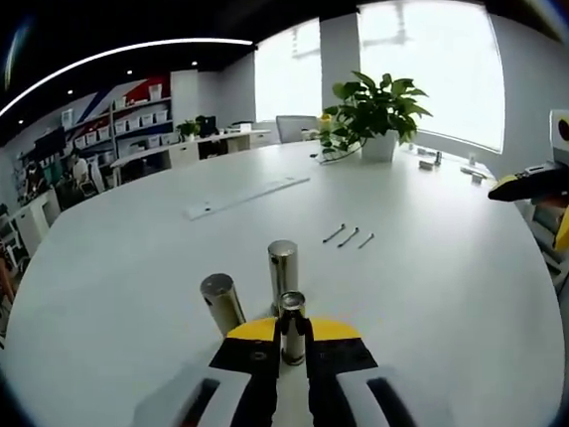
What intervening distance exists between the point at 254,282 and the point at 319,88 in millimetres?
3394

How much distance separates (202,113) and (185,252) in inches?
219.69

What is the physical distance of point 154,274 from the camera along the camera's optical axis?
8.03 inches

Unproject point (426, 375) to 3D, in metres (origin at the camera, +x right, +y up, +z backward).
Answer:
(0.100, -0.112, -0.088)

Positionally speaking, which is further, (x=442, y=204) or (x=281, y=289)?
(x=442, y=204)

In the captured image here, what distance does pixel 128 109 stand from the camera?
343.1 centimetres

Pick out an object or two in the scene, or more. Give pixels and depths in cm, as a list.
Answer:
- white power strip (246, 195): 42.0 cm
- potted plant (375, 114): 63.9 cm

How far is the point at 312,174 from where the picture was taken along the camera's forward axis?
55.1 cm

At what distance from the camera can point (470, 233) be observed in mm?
248

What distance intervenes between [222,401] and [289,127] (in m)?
1.764

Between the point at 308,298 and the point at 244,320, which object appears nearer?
the point at 244,320

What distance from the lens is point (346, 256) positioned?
22.6 centimetres

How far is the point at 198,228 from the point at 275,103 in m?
3.971

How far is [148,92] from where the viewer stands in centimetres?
369.7

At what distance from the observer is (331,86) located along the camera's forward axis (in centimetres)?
254.1

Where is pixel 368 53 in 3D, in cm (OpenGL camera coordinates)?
(106.0, 209.4, -196.6)

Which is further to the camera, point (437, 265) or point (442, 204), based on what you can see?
point (442, 204)

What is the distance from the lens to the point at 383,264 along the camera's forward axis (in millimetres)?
208
